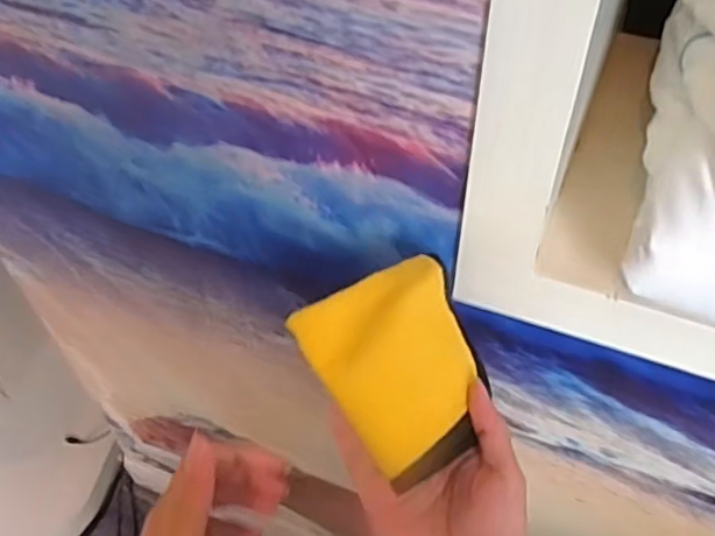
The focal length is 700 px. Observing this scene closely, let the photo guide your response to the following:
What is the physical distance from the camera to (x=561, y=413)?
56.6cm

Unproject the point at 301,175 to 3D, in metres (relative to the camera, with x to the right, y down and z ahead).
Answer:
(-0.039, -0.064, 0.480)

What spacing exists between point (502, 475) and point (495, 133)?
18.5 centimetres

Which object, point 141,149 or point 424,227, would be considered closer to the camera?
point 424,227

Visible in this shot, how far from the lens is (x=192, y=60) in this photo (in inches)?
17.29

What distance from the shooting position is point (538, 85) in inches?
13.85

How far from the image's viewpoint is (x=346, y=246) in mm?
516

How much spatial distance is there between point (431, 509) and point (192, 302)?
14.80 inches

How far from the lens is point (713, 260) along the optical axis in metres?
0.373

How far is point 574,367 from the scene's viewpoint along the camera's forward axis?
518 mm

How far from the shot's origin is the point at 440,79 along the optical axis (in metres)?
0.380

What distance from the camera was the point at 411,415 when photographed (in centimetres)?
38.9

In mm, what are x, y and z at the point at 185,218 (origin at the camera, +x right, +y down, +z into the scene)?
(-140, -40, 569)

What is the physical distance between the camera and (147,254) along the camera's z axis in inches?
25.21

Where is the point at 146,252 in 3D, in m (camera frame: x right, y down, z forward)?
(-0.194, -0.014, 0.640)

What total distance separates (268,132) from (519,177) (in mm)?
168

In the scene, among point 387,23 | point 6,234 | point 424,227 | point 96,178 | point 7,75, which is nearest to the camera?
point 387,23

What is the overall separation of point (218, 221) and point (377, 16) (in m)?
0.242

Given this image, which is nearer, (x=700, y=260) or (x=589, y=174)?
(x=700, y=260)

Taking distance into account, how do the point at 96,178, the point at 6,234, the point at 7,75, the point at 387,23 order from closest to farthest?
the point at 387,23 → the point at 7,75 → the point at 96,178 → the point at 6,234

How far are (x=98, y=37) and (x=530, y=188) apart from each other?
0.967 ft

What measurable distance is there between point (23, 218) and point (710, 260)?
1.986 ft

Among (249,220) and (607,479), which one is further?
(607,479)
